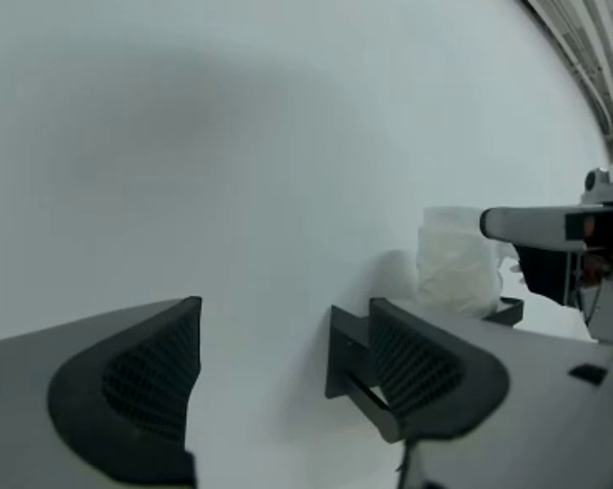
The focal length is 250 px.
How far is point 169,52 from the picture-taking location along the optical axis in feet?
0.567

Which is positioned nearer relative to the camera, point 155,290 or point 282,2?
point 155,290

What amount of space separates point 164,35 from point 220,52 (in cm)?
6.2

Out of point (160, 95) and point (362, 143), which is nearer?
point (160, 95)

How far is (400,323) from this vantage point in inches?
3.14

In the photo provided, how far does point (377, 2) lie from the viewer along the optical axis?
0.294 meters

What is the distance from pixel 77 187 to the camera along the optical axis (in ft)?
0.497

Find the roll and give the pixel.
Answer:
(458, 256)

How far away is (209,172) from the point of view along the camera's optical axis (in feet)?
0.649

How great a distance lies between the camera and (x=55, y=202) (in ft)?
0.474

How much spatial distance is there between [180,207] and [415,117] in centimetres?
32.1

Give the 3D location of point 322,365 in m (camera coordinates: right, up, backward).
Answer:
(0.016, -0.121, -0.251)

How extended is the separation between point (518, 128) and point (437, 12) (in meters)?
0.359

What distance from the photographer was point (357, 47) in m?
0.269

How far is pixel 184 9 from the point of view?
173mm

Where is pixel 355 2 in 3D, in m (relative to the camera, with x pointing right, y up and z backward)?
(0.087, 0.367, -0.273)

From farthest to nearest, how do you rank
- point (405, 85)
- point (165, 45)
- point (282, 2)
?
point (405, 85), point (282, 2), point (165, 45)

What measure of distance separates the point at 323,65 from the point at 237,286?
0.260 meters
